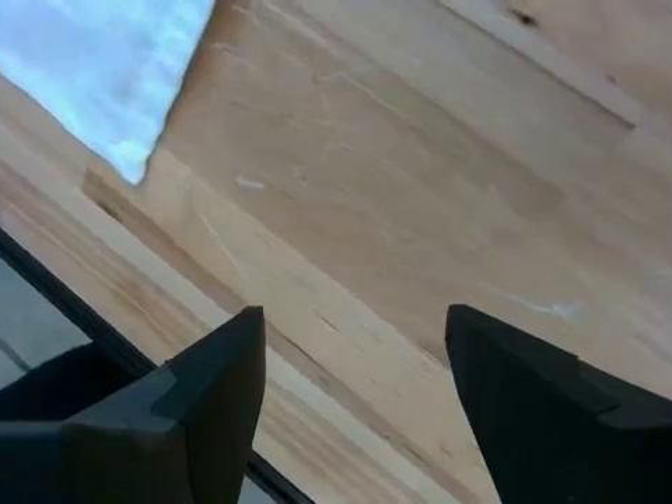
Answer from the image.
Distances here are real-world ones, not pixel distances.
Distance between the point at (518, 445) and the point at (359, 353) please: 9.0 cm.
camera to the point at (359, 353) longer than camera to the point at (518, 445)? Yep.
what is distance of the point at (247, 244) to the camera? 16.6 cm.
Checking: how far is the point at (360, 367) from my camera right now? 16.6 cm.
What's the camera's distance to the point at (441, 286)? 14.0 cm.
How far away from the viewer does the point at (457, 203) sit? 12.9 cm.
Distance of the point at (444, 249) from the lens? 13.6 cm.
